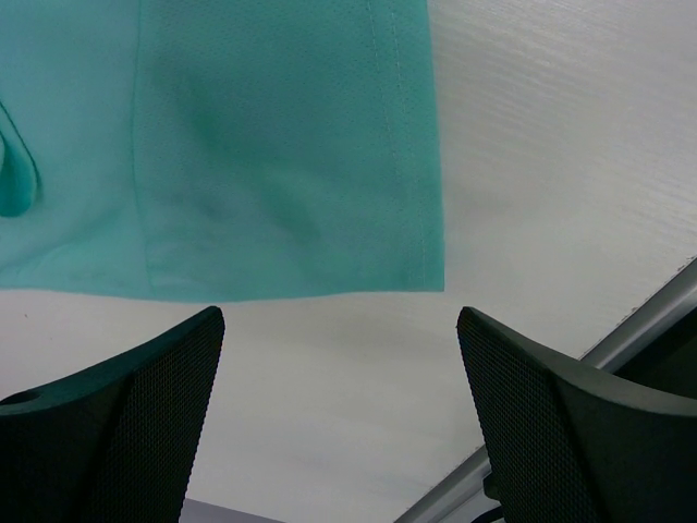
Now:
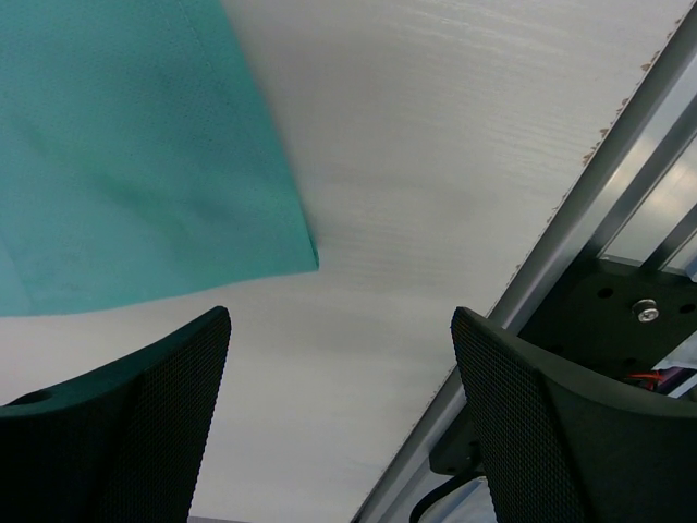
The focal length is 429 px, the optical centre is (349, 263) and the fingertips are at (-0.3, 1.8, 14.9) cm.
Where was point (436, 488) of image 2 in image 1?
[488, 511]
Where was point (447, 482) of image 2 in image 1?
[499, 507]
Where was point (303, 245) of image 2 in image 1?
[434, 265]
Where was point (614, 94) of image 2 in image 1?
out of view
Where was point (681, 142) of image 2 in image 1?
out of view
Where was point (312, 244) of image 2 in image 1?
[442, 264]
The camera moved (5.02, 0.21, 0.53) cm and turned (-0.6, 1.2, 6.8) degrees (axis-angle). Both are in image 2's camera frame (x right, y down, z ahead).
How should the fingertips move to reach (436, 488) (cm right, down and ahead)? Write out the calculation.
Same point in image 1: (488, 511)
Lens distortion: small
Corrected for the turn = (488, 511) rotated by (0.6, -1.2, -6.8) degrees = (505, 486)
Disparity in x = 505 - 436 = 69 px
Pixels from centre = 505 - 349 = 156 px
Depth = (focal length × move right - pixels from centre × move ahead) / disparity = (429 × 5.02 - 156 × 0.53) / 69 = (2153.58 - 82.68) / 69 = 2070.9 / 69 = 30.0 cm
Right of the camera ≈ 6.1 cm
Down from the camera ≈ 15.9 cm
From the fingertips = (right, down, depth) - fingertips = (6.1, 15.9, 30.0) - (-0.3, 1.8, 14.9) = (6.4, 14.1, 15.1) cm
If I closed now, would that point be between the fingertips? no
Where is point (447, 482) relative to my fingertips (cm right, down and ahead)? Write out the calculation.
Same point in image 1: (499, 507)
Lens distortion: small
Corrected for the turn = (499, 507) rotated by (0.6, -1.2, -6.8) degrees = (515, 481)
Disparity in x = 515 - 447 = 68 px
Pixels from centre = 515 - 349 = 166 px
Depth = (focal length × move right - pixels from centre × move ahead) / disparity = (429 × 5.02 - 166 × 0.53) / 68 = (2153.58 - 87.98) / 68 = 2065.6 / 68 = 30.4 cm
Right of the camera ≈ 7.0 cm
Down from the camera ≈ 15.7 cm
From the fingertips = (right, down, depth) - fingertips = (7.0, 15.7, 30.4) - (-0.3, 1.8, 14.9) = (7.3, 13.9, 15.5) cm
If I closed now, would that point be between the fingertips? no
